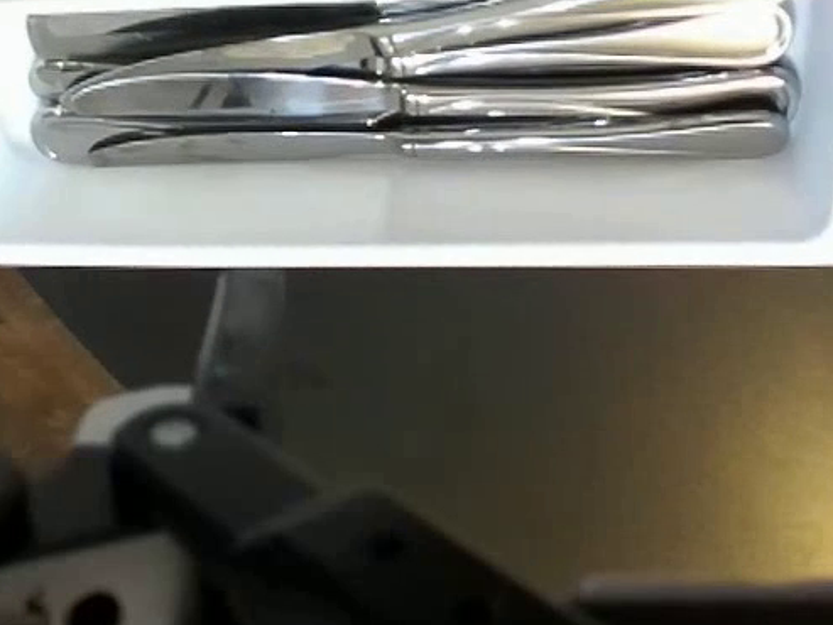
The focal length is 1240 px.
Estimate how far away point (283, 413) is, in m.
0.516
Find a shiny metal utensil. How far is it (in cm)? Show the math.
Position in the image: (732, 135)
Opposite edges: (32, 137), (788, 141)
Apparent size = sqrt((788 - 32)^2 + (141 - 137)^2) = 756 px
Physical size ≈ 24.0 cm
Distance = focal length * physical size / apparent size = 1240 * 24.0 / 756 = 39.4 cm
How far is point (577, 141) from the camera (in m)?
0.379
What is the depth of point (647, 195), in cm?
37.7
